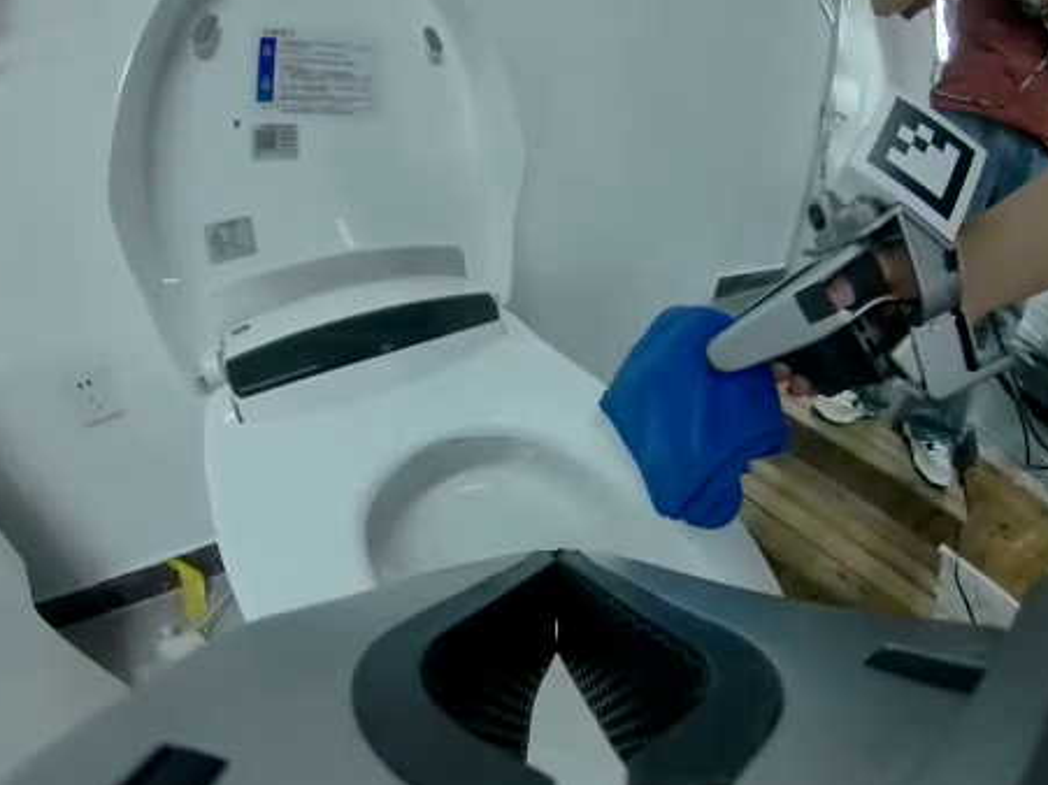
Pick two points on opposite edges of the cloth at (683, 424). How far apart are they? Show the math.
Physical span: about 10.7 cm
Endpoints: (630, 453), (773, 376)
Span in the image = sqrt((773 - 630)^2 + (453 - 376)^2) = 162 px
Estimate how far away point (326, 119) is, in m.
0.30
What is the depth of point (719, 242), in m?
1.16
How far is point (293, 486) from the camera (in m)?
0.24
